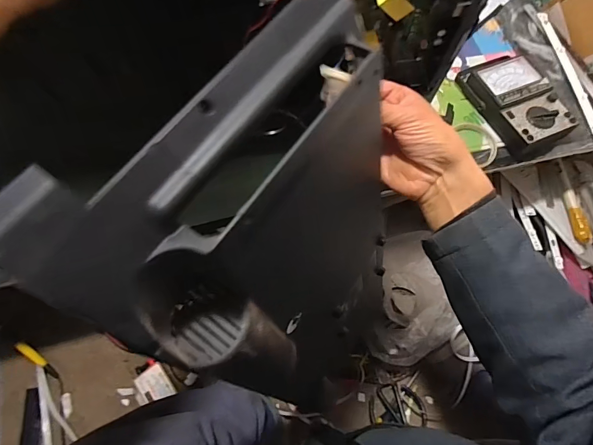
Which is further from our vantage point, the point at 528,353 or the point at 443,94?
the point at 443,94

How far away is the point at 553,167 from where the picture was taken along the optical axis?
30.32 inches

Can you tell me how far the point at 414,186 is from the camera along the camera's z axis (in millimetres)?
335

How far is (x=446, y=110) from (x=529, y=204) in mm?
295

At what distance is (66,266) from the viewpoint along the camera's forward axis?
16.3cm

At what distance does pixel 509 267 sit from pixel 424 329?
1.218ft

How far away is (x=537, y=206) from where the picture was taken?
2.522 ft

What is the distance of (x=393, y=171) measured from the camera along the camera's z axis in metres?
0.345

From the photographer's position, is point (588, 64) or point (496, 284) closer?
point (496, 284)

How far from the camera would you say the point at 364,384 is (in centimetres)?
74.6

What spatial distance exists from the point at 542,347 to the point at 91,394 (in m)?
0.781

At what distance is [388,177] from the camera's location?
347 mm

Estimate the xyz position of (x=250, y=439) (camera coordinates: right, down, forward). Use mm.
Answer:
(-69, 327, 582)

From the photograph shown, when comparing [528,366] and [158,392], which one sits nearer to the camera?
[528,366]

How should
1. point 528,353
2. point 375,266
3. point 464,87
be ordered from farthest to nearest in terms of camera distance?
1. point 464,87
2. point 375,266
3. point 528,353

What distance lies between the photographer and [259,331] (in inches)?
9.34

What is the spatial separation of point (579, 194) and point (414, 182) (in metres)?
0.635

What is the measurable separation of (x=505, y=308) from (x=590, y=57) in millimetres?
651

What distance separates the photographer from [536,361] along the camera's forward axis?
317mm

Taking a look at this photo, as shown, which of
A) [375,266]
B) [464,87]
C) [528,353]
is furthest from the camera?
[464,87]

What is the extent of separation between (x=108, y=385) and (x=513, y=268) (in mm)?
766

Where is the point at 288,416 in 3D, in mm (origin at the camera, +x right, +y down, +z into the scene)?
(-15, 374, 742)

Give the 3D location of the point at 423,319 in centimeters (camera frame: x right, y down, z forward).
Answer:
(22.2, 16.8, 65.7)
